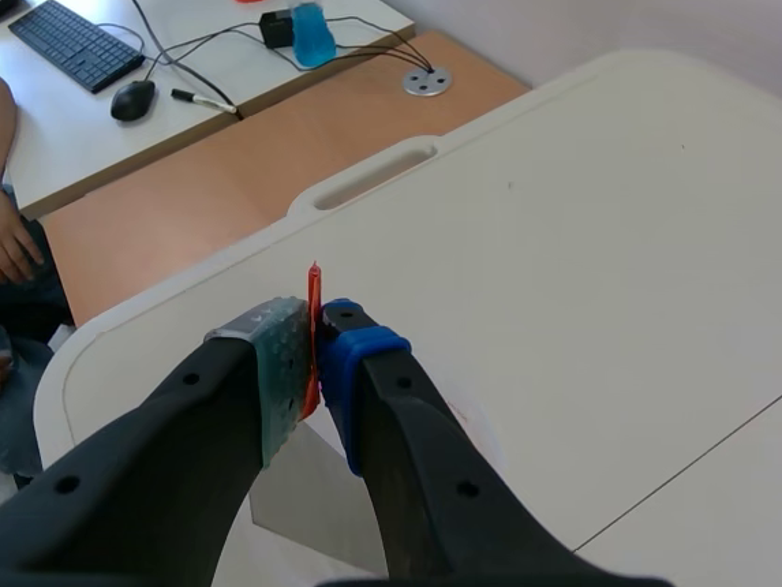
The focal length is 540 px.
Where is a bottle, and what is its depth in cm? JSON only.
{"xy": [313, 40], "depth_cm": 86.0}
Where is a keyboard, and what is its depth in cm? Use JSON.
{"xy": [94, 58], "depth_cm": 96.9}
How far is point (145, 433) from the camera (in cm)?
7.4
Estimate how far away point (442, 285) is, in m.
0.34
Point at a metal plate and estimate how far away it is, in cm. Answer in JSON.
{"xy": [422, 83], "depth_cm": 82.6}
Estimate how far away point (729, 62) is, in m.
0.54
